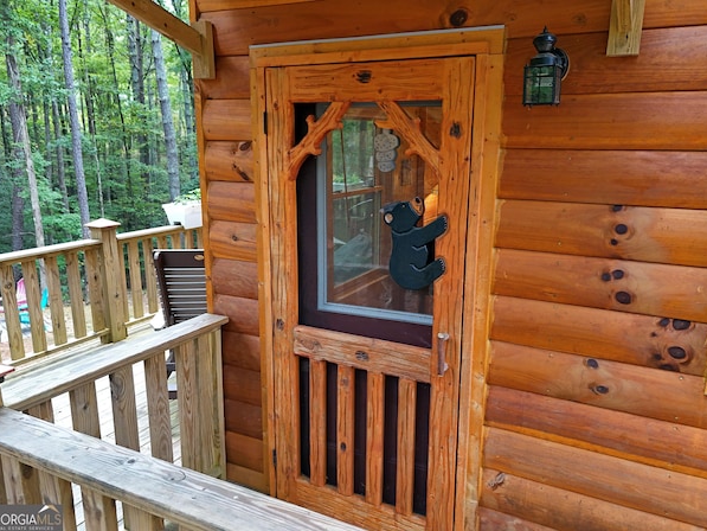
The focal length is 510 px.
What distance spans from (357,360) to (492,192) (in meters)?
0.90

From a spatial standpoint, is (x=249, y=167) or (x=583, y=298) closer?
(x=583, y=298)

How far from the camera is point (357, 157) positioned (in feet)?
6.90

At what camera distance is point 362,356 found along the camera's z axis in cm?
218

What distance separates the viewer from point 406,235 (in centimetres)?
203

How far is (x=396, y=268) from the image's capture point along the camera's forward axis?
207 centimetres

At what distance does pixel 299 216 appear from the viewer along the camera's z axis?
7.40 feet

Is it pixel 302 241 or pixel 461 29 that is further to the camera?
pixel 302 241

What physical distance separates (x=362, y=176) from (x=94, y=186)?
14067 mm

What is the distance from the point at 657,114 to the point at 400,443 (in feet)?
5.14

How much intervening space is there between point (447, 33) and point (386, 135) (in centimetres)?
42

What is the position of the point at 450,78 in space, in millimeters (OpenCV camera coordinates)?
(346, -664, 1815)

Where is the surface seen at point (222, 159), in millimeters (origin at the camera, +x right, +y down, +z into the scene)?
(-618, -499, 2421)

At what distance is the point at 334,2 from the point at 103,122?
1417 cm

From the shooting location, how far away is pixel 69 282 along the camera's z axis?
395 centimetres

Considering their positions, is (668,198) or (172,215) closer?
(668,198)

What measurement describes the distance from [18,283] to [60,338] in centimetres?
779

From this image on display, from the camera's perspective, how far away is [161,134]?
48.3 feet

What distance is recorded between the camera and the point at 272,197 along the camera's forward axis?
2257 millimetres

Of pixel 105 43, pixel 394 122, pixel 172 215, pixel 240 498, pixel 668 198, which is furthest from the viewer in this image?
pixel 105 43

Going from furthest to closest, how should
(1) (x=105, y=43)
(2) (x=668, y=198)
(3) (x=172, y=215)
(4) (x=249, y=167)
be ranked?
(1) (x=105, y=43) > (3) (x=172, y=215) > (4) (x=249, y=167) > (2) (x=668, y=198)

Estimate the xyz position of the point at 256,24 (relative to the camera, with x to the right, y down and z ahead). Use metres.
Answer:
(-0.41, -1.03, 2.20)

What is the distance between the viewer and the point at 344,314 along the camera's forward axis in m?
2.24
